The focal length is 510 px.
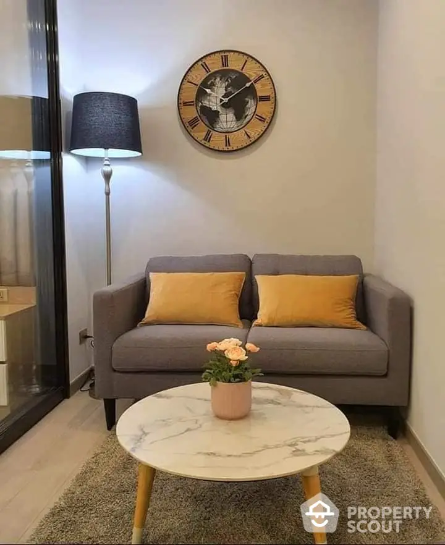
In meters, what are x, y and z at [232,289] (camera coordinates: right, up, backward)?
(0.05, -0.10, -2.92)

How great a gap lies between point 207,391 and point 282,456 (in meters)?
0.59

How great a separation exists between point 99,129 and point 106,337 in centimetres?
121

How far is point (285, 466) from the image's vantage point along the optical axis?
1.47 m

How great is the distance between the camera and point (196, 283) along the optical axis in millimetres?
2885

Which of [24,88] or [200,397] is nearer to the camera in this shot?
[200,397]

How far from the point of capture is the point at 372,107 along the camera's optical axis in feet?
10.6

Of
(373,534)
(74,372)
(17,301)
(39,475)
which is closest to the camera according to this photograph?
(373,534)

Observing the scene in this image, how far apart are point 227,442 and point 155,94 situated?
249 cm

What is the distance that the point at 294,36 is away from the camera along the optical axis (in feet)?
10.7

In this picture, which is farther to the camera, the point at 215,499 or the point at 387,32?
the point at 387,32

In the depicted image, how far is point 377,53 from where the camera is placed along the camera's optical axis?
319cm

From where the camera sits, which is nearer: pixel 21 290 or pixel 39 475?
pixel 39 475

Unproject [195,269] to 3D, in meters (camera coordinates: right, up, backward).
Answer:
(-0.16, 0.02, -3.08)

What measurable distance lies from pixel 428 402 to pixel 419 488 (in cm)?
36

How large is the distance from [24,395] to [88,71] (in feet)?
6.88

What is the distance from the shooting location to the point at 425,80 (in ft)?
7.38

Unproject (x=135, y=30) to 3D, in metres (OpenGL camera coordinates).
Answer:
(-0.57, 1.58, -3.35)

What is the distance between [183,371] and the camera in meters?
2.54

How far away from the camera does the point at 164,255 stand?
3443 millimetres

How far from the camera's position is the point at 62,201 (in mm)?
3051

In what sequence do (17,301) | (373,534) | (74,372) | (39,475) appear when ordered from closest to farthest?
(373,534)
(39,475)
(17,301)
(74,372)

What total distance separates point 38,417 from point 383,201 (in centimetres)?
230
